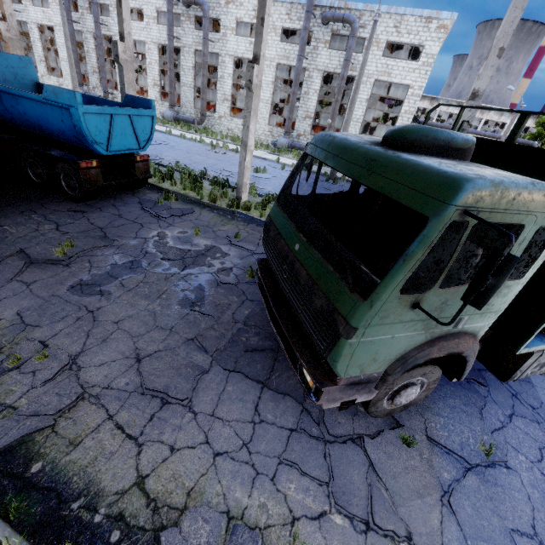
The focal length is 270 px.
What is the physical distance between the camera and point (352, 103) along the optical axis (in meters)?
16.8

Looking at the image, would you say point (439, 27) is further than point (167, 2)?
No

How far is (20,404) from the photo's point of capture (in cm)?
363

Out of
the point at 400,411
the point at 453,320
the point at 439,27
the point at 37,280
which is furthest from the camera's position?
the point at 439,27

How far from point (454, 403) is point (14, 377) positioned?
275 inches

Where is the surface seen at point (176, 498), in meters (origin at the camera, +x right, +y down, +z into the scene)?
(-1.08, 2.56, 3.08)

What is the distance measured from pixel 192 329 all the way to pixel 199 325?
0.17 metres

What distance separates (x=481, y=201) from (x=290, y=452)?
3635mm

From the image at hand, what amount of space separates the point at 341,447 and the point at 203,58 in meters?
32.8

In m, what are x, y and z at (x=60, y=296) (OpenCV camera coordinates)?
(-4.19, 0.48, 5.38)

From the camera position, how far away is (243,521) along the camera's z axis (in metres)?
3.01

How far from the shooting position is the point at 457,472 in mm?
3855

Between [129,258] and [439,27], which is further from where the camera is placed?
[439,27]

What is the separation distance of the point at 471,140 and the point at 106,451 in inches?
225

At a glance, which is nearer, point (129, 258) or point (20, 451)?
point (20, 451)

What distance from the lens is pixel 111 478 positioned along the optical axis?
314cm

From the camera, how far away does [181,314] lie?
5.54 metres

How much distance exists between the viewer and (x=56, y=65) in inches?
1710

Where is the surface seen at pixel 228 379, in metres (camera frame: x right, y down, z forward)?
(-0.72, 1.75, 4.47)

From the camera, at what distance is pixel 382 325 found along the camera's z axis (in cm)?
274

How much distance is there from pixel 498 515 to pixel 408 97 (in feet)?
89.3

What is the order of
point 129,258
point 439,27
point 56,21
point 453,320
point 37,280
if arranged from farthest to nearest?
point 56,21, point 439,27, point 129,258, point 37,280, point 453,320

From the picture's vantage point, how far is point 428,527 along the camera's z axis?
326 centimetres
